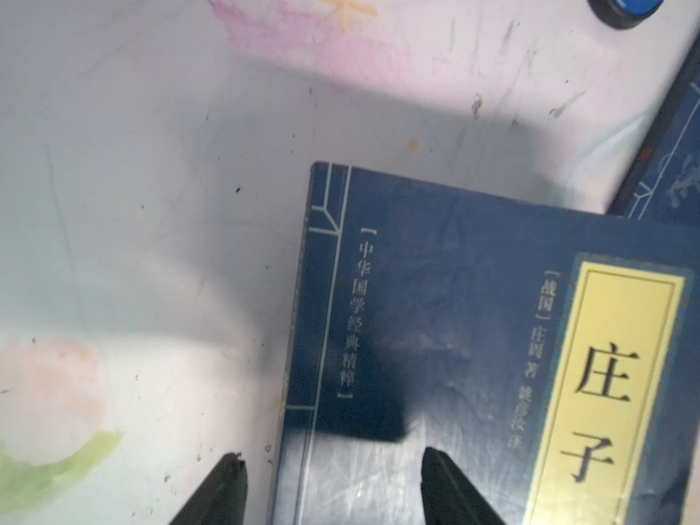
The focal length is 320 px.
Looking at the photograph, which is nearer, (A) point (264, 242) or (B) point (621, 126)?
(A) point (264, 242)

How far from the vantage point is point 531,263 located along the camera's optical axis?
0.343 feet

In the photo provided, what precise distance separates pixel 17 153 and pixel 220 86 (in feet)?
0.22

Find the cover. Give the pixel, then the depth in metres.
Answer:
[457,314], 0.101 metres

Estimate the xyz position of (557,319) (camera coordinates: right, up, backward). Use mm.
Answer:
(66, -17, -106)

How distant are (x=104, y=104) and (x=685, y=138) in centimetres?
25.5

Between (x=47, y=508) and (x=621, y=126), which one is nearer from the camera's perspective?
(x=47, y=508)

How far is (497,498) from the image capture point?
0.347ft

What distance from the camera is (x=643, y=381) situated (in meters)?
0.11

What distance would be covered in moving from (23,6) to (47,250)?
0.234 feet

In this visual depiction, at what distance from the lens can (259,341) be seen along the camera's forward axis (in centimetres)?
12.9

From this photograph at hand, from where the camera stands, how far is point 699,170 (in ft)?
0.57

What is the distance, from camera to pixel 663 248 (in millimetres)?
109

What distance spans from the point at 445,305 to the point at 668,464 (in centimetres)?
9.6

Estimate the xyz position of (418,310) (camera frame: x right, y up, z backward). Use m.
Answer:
(0.020, -0.014, -0.099)

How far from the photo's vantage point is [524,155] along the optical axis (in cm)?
15.4

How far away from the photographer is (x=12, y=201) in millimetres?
101

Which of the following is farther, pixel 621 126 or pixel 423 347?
pixel 621 126
